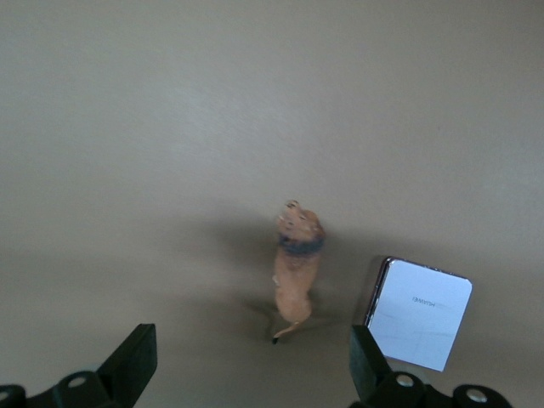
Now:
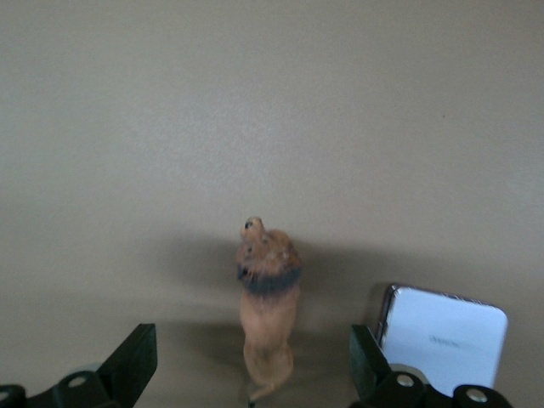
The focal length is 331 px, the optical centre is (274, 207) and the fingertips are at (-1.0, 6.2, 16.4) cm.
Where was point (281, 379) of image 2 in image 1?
[303, 319]
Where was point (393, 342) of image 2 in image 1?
[385, 301]
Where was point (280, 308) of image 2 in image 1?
[307, 266]
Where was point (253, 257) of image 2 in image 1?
[293, 229]
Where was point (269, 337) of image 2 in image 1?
[297, 287]
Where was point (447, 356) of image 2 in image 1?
[425, 312]
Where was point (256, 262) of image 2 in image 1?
[295, 232]
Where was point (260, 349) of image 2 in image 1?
[289, 296]
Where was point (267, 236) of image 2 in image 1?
[302, 214]
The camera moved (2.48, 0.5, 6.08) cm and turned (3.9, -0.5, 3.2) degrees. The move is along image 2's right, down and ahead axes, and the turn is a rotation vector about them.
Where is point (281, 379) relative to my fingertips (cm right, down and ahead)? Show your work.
Same point in image 1: (303, 319)
Lens distortion: small
Without the rotation = (303, 319) rotated by (-3.9, 0.5, -3.2) degrees = (314, 343)
Shift in y = 343 − 379 = -36 px
Pixels from centre = 343 − 207 = 136 px
Depth = (focal length × move down − pixels from centre × move ahead) ÷ shift = (331 × 0.5 − 136 × 6.08) ÷ (-36) = (165.5 − 826.88) ÷ (-36) = -661.38 ÷ (-36) = 18.4 cm
Right of the camera = (x − centre x) × depth ÷ focal length = (281 − 274) × 18.4 ÷ 331 = 0.4 cm
Down from the camera = (y − centre y) × depth ÷ focal length = (379 − 207) × 18.4 ÷ 331 = 9.6 cm
Offset = (right, down, depth) − fingertips = (0.4, 9.6, 18.4) − (-1.0, 6.2, 16.4) = (1.4, 3.4, 2.0) cm
Would closing now pinch that exact spot? no
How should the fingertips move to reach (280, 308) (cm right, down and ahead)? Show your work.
Same point in image 1: (307, 266)
Lens distortion: small
Without the rotation = (307, 266) rotated by (-3.9, 0.5, -3.2) degrees = (314, 288)
Shift in x = 314 − 280 = 34 px
Pixels from centre = 314 − 274 = 40 px
Depth = (focal length × move right − pixels from centre × move ahead) ÷ shift = (331 × 2.48 − 40 × 6.08) ÷ 34 = (820.88 − 243.2) ÷ 34 = 577.68 ÷ 34 = 17.0 cm
Right of the camera = (x − centre x) × depth ÷ focal length = (280 − 274) × 17.0 ÷ 331 = 0.3 cm
Down from the camera = (y − centre y) × depth ÷ focal length = (308 − 207) × 17.0 ÷ 331 = 5.2 cm
Offset = (right, down, depth) − fingertips = (0.3, 5.2, 17.0) − (-1.0, 6.2, 16.4) = (1.3, -1.0, 0.6) cm
Would closing now pinch that exact spot? maybe
